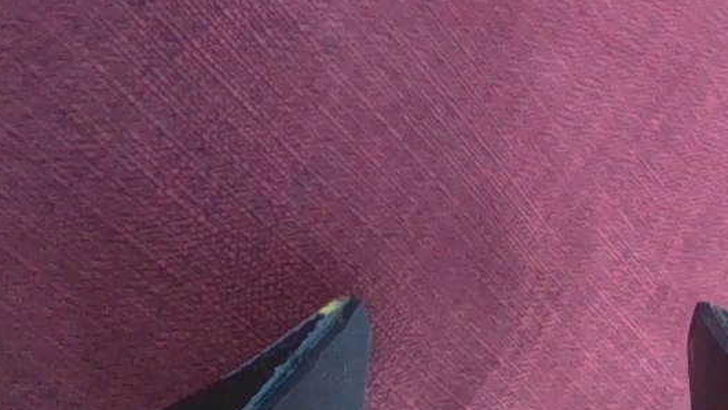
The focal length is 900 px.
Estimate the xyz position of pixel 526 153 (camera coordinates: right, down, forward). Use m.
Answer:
(0.031, -0.010, 0.169)

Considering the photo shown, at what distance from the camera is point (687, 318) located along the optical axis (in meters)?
0.20

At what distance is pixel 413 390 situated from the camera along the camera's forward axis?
16.5 centimetres

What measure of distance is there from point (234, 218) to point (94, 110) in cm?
2.6

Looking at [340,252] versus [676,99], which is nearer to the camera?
[340,252]

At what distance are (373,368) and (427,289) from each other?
1.7cm

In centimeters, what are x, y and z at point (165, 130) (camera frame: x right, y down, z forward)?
(-2.8, -1.1, 13.8)

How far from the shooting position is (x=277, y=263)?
0.15 meters

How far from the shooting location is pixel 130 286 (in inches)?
5.46

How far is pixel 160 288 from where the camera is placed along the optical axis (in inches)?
5.54

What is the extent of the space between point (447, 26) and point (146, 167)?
0.06 m

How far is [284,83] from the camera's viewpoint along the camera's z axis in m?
0.14

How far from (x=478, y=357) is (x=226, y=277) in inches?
2.09

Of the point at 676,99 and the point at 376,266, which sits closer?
the point at 376,266

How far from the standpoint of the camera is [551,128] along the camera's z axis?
17.2 centimetres

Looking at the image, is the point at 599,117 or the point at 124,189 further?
the point at 599,117

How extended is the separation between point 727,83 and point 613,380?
72 mm

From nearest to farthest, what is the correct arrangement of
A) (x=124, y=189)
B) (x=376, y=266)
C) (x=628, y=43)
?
(x=124, y=189) → (x=376, y=266) → (x=628, y=43)

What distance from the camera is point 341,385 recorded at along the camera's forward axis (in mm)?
132

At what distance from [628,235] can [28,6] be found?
0.12 metres

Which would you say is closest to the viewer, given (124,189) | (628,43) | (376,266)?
(124,189)

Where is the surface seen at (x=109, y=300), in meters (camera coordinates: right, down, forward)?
(-0.036, 0.014, 0.138)

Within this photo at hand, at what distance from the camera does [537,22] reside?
166mm
